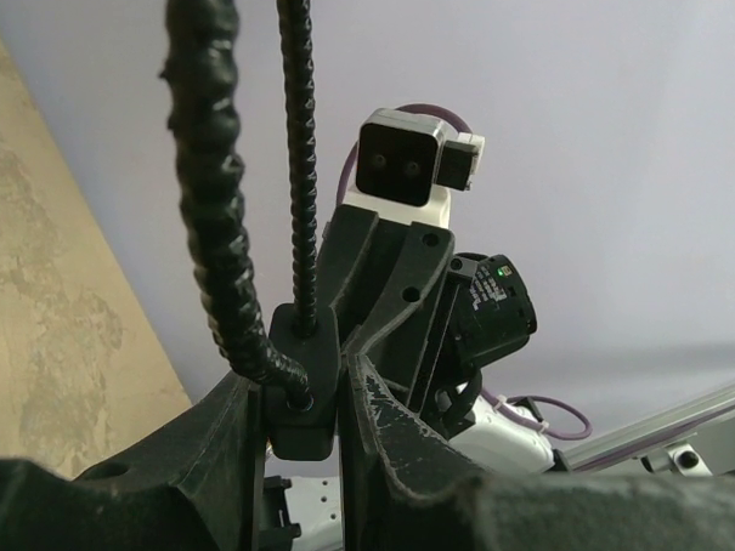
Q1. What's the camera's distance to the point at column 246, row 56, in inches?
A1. Approx. 27.7 inches

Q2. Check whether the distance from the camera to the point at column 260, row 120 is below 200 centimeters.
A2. Yes

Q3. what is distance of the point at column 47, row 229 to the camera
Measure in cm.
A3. Approx. 58.2 centimeters

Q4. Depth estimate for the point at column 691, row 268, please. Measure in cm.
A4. Approx. 77.1 centimeters

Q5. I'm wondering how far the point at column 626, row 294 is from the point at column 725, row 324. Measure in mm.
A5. Approx. 155 millimeters

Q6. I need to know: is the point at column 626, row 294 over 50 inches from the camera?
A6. No

